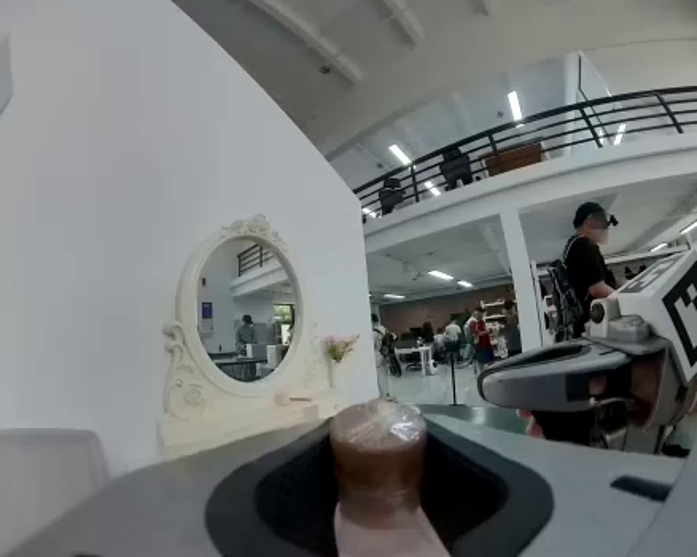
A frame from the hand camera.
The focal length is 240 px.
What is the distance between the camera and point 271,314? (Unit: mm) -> 1047 mm
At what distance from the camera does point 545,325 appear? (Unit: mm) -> 2232 mm
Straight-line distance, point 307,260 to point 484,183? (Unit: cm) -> 296.2 cm
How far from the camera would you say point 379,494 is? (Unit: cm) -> 7.8 cm
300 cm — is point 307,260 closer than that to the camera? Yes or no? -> yes
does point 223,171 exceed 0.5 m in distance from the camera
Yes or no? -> yes
